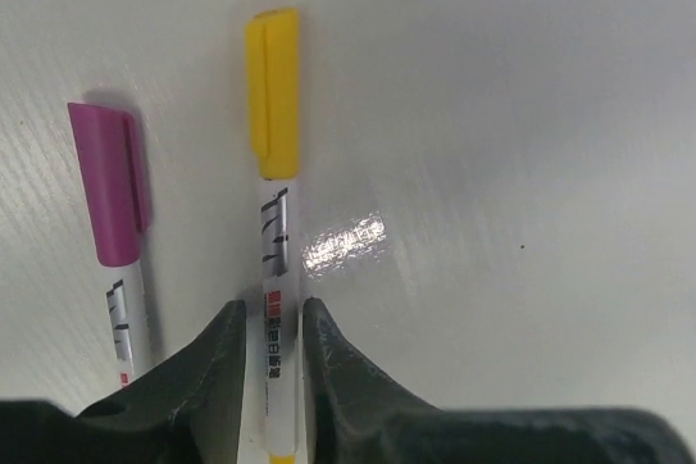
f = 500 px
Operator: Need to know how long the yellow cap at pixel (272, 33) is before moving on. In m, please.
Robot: Estimated 0.041 m.
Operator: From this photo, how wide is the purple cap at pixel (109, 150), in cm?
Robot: Around 1.5 cm, I'd say.
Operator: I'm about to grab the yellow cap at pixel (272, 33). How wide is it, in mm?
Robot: 12 mm wide.
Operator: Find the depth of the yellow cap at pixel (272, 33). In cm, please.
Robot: The depth is 11.8 cm.
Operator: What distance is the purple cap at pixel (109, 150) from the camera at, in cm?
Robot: Around 12.0 cm.
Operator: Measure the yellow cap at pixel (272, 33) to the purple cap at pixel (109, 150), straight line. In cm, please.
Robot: Approximately 4.8 cm.
